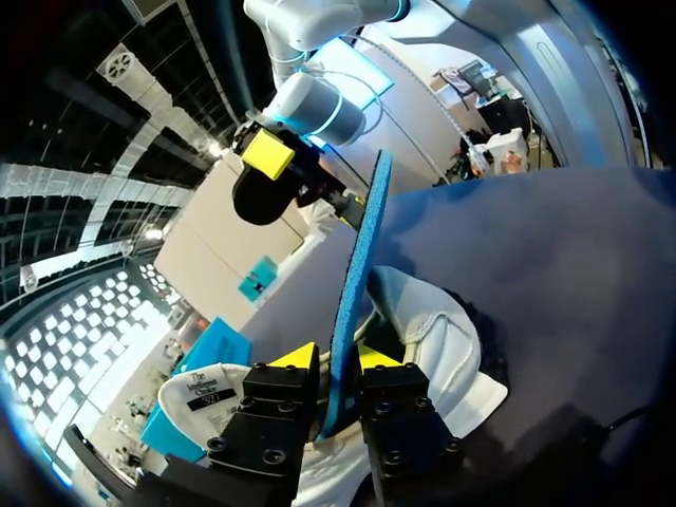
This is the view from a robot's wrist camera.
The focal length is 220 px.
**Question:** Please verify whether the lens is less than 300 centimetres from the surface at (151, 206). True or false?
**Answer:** False

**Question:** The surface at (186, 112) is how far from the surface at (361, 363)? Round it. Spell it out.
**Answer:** Five hundred forty centimetres

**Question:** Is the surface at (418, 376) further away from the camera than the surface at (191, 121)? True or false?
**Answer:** False

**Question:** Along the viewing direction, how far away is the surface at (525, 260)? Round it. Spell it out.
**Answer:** Sixteen centimetres

